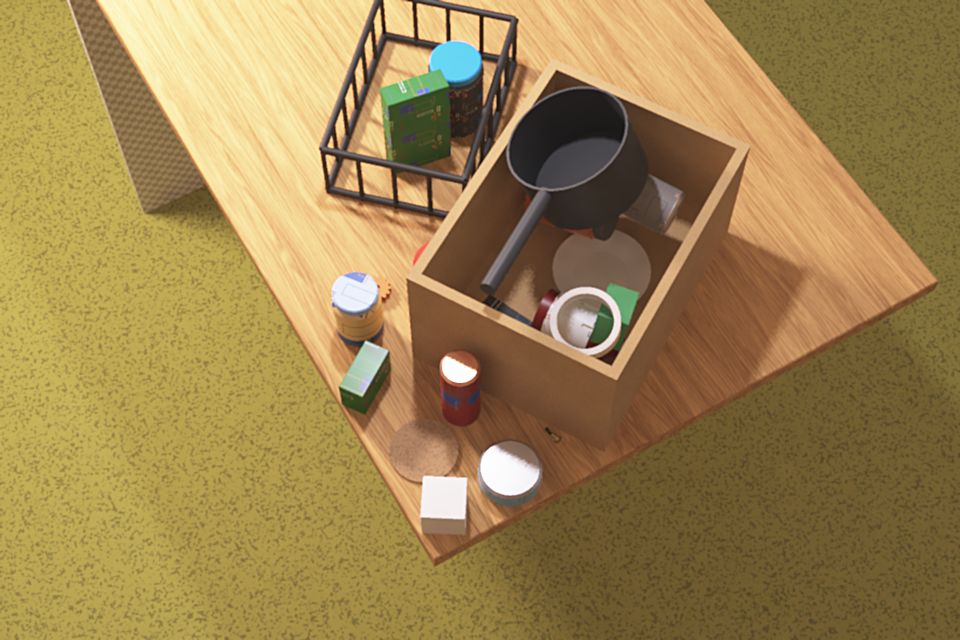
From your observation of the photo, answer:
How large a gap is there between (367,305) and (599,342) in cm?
31.6

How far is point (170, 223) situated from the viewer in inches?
133.70

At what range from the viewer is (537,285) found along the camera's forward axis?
2.23 m

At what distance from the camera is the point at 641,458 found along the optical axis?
3.13 metres

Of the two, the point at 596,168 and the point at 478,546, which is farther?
the point at 478,546

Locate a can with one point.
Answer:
(460, 387)

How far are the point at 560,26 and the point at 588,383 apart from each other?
2.408 feet

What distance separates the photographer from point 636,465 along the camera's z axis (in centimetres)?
312.4

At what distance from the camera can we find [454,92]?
2.25 metres

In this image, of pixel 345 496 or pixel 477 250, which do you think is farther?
pixel 345 496

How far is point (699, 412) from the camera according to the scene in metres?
2.14

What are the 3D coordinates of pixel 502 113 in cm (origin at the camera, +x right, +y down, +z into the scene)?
(3.4, -31.5, 237.7)

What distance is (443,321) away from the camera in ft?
6.67

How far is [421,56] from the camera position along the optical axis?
7.969ft

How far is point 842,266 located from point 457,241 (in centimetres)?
58.0

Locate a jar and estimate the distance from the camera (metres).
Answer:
[357,309], 2.095 metres

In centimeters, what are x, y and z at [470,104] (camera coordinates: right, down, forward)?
(-1.4, -31.6, 228.3)

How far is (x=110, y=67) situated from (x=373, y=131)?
0.85 meters

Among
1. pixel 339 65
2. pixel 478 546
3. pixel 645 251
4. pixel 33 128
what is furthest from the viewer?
pixel 33 128
